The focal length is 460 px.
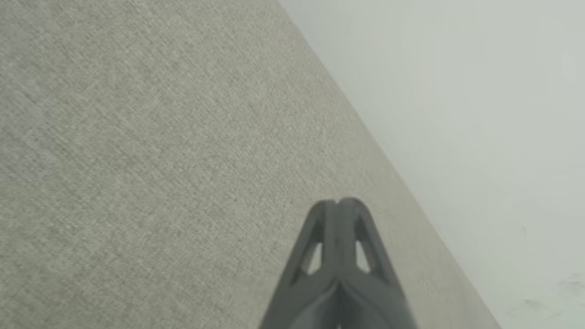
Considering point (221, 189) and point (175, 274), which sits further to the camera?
point (221, 189)

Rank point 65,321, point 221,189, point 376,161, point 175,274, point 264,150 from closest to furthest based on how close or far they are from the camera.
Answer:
point 65,321, point 175,274, point 221,189, point 264,150, point 376,161

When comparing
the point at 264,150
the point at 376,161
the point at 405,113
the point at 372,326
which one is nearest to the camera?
the point at 372,326

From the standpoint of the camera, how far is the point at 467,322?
18.25 inches

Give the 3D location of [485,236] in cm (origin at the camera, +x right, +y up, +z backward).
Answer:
(32.9, -12.2, -75.0)

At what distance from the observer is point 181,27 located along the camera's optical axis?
10.86 inches

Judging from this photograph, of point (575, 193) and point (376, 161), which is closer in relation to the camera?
point (376, 161)

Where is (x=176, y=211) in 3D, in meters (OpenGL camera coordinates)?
(-0.053, -0.022, -0.220)

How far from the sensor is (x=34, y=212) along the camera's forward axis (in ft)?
0.56

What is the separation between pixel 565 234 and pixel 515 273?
0.394 ft

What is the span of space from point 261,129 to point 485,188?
0.51m

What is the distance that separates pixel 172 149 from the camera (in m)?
0.23

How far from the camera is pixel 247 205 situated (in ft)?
0.85

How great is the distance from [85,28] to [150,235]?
9.8cm

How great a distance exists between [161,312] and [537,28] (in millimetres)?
548

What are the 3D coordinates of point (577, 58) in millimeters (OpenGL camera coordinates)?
(363, 138, -549)

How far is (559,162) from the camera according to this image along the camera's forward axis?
0.64 m

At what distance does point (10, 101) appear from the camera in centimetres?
18.0

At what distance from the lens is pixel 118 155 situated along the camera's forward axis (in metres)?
0.21

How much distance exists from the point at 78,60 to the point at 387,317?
0.618 ft

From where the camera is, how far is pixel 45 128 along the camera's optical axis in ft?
0.61

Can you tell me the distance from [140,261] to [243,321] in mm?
60

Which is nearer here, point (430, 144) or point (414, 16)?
point (414, 16)
